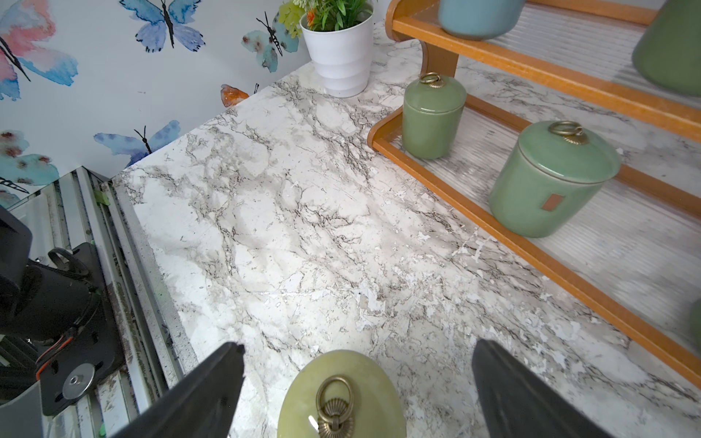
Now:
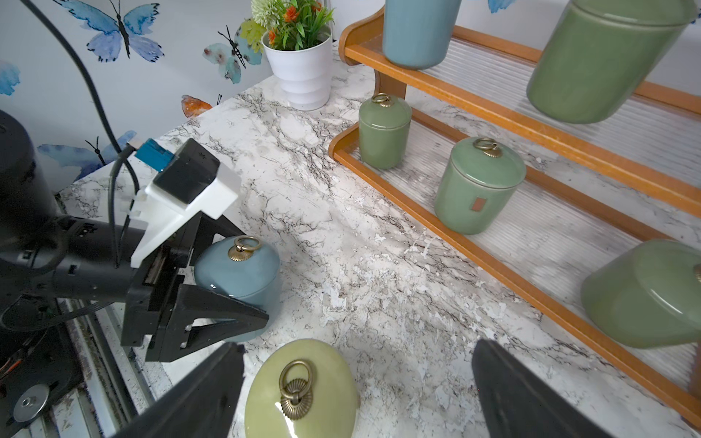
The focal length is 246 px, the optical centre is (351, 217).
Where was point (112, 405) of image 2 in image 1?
[150, 391]
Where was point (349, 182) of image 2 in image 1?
[388, 174]
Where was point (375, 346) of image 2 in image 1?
[419, 359]
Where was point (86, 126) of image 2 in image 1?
[134, 116]
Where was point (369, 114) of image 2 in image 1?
[416, 96]
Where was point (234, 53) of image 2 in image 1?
[272, 40]
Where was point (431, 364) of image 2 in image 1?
hidden
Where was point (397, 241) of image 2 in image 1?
[443, 241]
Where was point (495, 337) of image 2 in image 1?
[566, 363]
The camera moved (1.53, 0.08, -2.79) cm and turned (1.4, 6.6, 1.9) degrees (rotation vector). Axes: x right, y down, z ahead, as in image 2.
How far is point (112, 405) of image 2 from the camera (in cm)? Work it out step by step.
Same point in image 1: (150, 391)
Lens distortion: small, but non-square pixels can throw off triangulation
Depth ~ 24.8 cm
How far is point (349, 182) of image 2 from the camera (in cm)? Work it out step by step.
Same point in image 1: (388, 174)
Lens distortion: small
Without the rotation = (388, 174) rotated by (-1.4, -6.6, -1.9) degrees = (358, 180)
Parallax in x = 358 - 349 = 9 px, too small to triangulate
Depth ~ 39.7 cm
